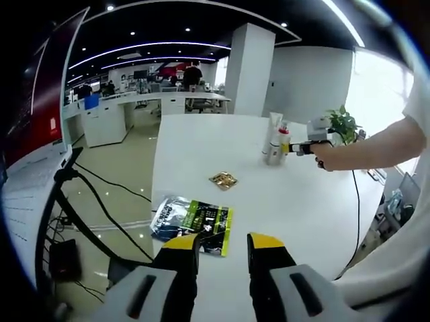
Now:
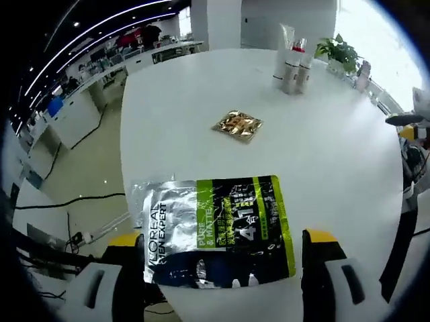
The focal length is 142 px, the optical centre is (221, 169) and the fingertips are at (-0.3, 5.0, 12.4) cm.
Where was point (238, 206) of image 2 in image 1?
[207, 216]
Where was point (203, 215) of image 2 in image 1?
[189, 214]
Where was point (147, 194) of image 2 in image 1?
[165, 199]
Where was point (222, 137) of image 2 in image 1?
[212, 184]
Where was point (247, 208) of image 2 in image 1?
[211, 217]
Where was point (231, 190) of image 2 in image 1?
[206, 208]
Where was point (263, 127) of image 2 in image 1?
[237, 185]
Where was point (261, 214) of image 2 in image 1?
[216, 222]
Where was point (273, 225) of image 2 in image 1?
[221, 228]
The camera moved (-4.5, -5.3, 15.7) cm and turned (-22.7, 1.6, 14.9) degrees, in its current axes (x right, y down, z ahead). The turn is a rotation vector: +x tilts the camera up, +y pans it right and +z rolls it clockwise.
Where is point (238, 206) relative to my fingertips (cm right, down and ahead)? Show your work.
Same point in image 1: (207, 216)
Lens distortion: small
Corrected for the turn = (207, 216) rotated by (22.7, -1.6, -14.9) degrees = (209, 161)
Shift in y = 161 − 206 = -45 px
Pixels from centre = 161 − 169 = -8 px
Depth = (focal length × move down − pixels from centre × move ahead) / shift = (142 × (-5.3) − (-8) × 15.7) / (-45) = (-752.6 − (-125.6)) / (-45) = -627 / (-45) = 13.9 cm
Right of the camera ≈ 1.8 cm
Down from the camera ≈ 3.7 cm
Offset = (right, down, depth) − fingertips = (1.8, 3.7, 13.9) − (-0.3, 5.0, 12.4) = (2.1, -1.3, 1.5) cm
Would closing now pinch that exact spot? maybe
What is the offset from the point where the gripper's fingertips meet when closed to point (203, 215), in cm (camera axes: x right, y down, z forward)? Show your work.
Same point in image 1: (189, 214)
Lens distortion: small
Corrected for the turn = (189, 214) rotated by (22.7, -1.6, -14.9) degrees = (192, 164)
Shift in y = 164 − 215 = -51 px
Pixels from centre = 164 − 169 = -5 px
Depth = (focal length × move down − pixels from centre × move ahead) / shift = (142 × (-5.3) − (-5) × 15.7) / (-51) = (-752.6 − (-78.5)) / (-51) = -674.1 / (-51) = 13.2 cm
Right of the camera ≈ -1.8 cm
Down from the camera ≈ 4.4 cm
Offset = (right, down, depth) − fingertips = (-1.8, 4.4, 13.2) − (-0.3, 5.0, 12.4) = (-1.5, -0.6, 0.8) cm
Would closing now pinch that exact spot? maybe
